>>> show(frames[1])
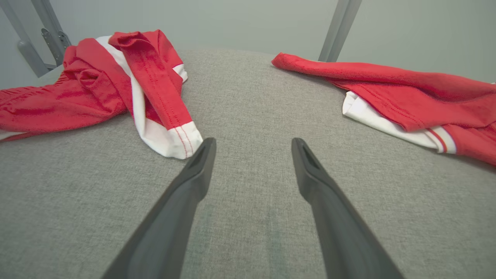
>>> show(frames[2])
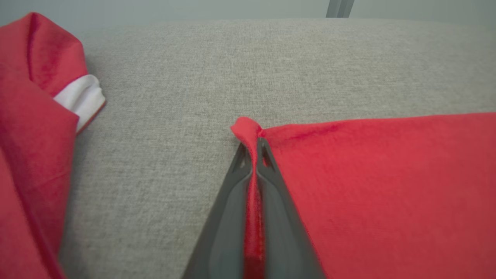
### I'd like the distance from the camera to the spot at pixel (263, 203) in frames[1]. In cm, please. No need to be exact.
It's 15 centimeters away.

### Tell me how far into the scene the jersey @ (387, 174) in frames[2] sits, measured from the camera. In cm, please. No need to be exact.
That's 9 centimeters.

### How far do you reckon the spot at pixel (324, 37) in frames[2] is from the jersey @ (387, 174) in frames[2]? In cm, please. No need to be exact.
Straight line: 13 centimeters.

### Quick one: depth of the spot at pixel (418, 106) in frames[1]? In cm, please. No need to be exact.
22 centimeters from the camera.

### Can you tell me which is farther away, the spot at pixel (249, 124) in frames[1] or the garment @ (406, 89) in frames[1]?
That would be the garment @ (406, 89) in frames[1].

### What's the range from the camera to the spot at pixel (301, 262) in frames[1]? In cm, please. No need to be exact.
Roughly 12 centimeters.

